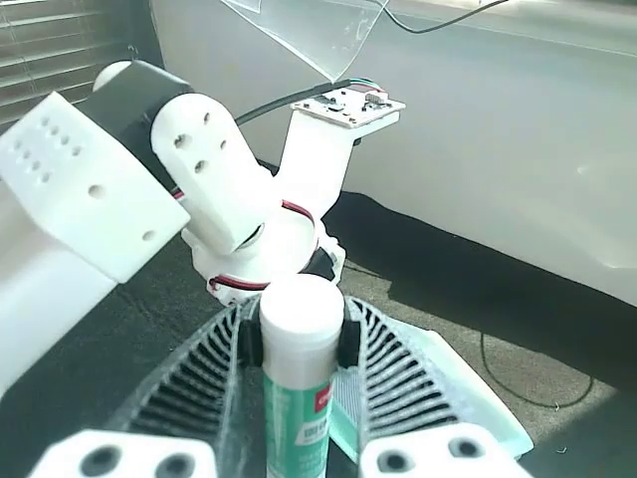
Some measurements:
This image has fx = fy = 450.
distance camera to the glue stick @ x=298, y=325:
0.11 m
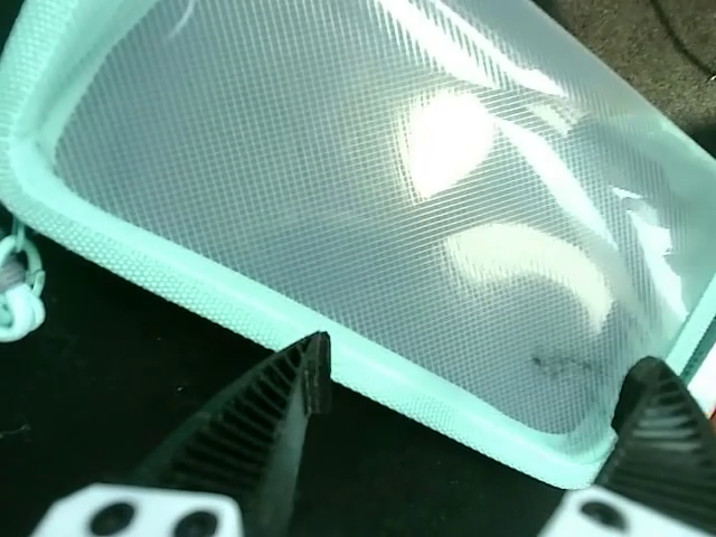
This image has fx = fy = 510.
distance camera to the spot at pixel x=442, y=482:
0.20 m
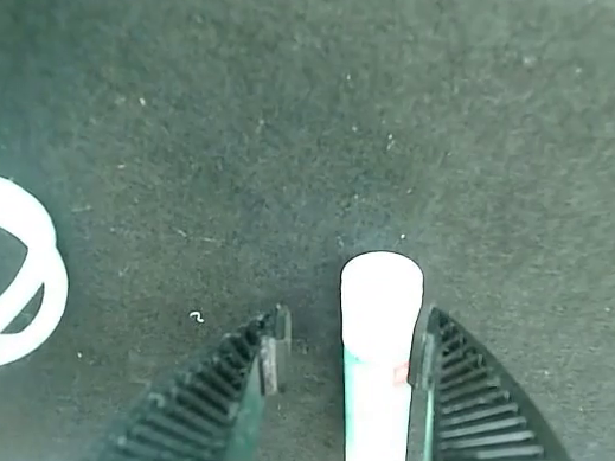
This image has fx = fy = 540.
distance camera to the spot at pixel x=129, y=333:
0.18 m
